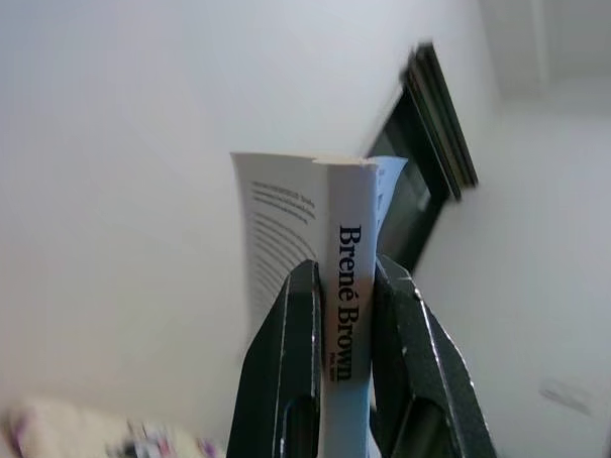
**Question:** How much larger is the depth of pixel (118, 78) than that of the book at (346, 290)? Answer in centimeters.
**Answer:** 76.1 centimetres

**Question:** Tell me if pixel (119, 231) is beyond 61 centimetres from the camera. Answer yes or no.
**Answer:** Yes

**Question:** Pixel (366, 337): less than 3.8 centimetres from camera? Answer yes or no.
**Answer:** No

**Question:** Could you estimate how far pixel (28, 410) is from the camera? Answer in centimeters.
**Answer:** 82.9 centimetres

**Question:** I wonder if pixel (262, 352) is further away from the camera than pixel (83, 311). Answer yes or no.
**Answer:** No

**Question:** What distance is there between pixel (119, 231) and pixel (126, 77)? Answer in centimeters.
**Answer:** 32.4 centimetres

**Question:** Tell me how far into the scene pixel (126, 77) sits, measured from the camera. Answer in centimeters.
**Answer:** 85.7 centimetres

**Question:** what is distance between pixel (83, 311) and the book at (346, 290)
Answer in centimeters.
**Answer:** 91.8 centimetres

